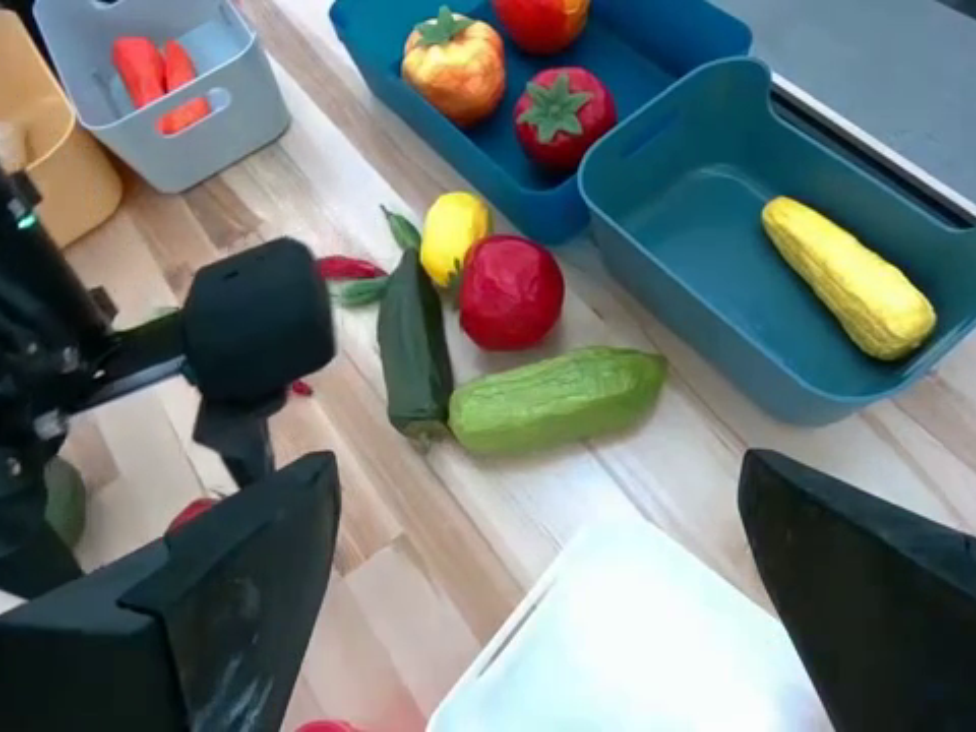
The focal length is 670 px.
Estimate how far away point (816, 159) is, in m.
0.395
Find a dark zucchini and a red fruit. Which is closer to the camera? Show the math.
Dark zucchini: at (411, 318), depth ≈ 41.2 cm
Red fruit: at (509, 287), depth ≈ 37.4 cm
Comparison: 37.4 < 41.2
Closer to the camera: red fruit
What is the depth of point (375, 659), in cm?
35.7
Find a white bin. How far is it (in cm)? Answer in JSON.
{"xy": [179, 159], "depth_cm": 50.1}
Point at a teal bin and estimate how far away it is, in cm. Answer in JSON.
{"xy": [686, 171], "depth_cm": 44.6}
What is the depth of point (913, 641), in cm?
6.9
